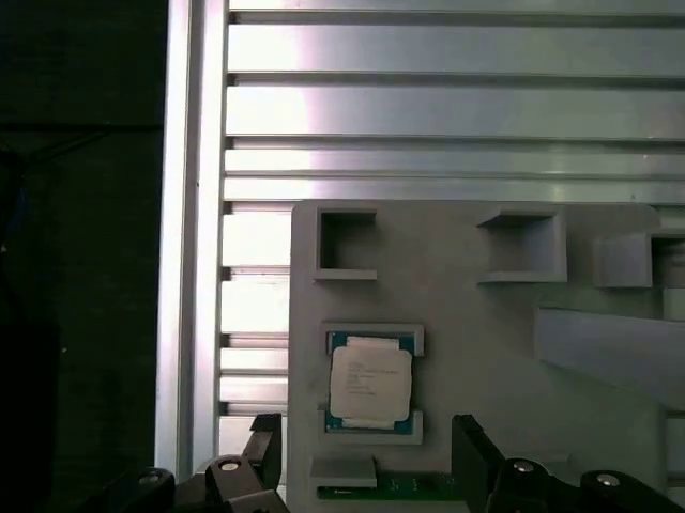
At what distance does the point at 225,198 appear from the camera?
258mm

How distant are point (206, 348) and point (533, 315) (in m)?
0.193

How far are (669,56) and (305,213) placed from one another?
9.62 inches

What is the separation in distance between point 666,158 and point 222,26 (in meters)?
0.285

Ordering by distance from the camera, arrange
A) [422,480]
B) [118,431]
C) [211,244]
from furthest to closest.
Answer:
[118,431]
[211,244]
[422,480]

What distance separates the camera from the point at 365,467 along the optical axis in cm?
22.8

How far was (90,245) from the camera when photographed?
1098 millimetres

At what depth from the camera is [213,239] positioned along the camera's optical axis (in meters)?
0.255

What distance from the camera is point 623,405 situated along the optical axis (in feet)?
0.797

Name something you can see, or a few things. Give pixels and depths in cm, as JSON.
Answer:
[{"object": "small square cpu chip", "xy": [369, 383], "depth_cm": 22.8}, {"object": "grey plastic fixture", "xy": [471, 321], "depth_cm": 24.5}]

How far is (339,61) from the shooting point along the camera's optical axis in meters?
0.261

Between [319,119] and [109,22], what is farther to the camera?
[109,22]

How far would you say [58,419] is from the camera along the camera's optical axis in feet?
3.505

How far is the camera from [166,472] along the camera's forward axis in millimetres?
97

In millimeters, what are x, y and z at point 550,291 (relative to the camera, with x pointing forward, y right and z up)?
(246, 122, -18)

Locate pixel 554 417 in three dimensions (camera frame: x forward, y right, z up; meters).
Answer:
(0.242, 0.123, -0.090)

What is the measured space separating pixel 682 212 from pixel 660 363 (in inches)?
6.15
